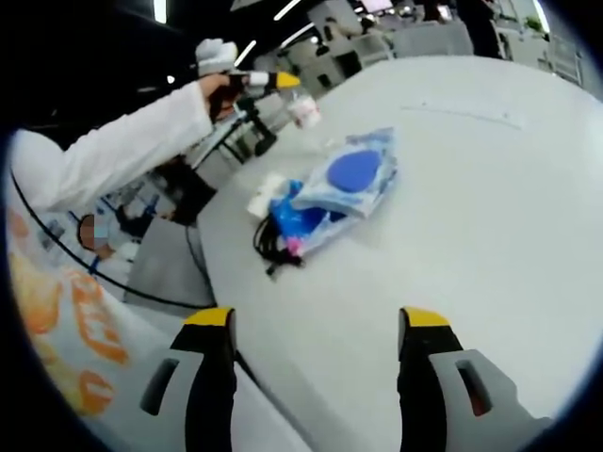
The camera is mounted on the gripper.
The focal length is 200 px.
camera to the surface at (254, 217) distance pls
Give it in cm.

41.0 centimeters

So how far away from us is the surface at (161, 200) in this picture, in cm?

259.1 centimeters

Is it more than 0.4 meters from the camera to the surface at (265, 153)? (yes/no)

yes

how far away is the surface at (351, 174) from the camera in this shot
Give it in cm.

28.5 centimeters

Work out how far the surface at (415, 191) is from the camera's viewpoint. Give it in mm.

239 millimeters

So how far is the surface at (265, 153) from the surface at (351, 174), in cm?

42.1 centimeters

